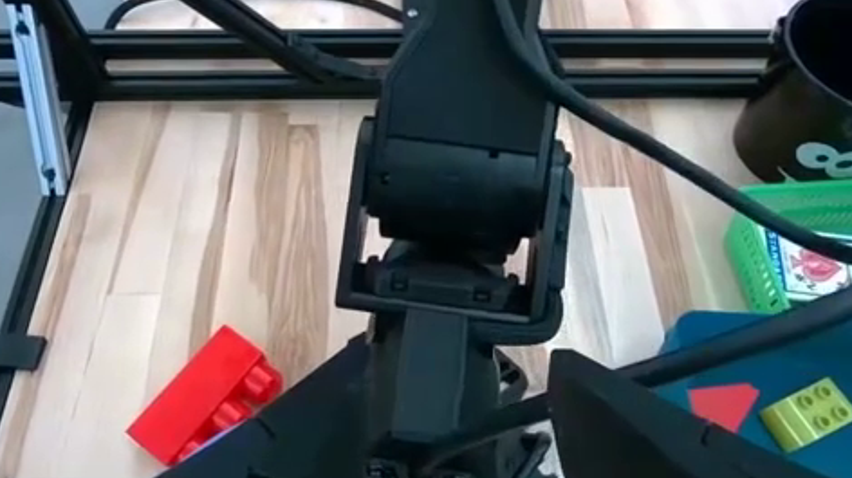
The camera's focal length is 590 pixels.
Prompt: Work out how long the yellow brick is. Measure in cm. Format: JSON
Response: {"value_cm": 5.9}

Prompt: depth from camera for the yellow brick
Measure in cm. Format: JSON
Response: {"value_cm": 40.6}

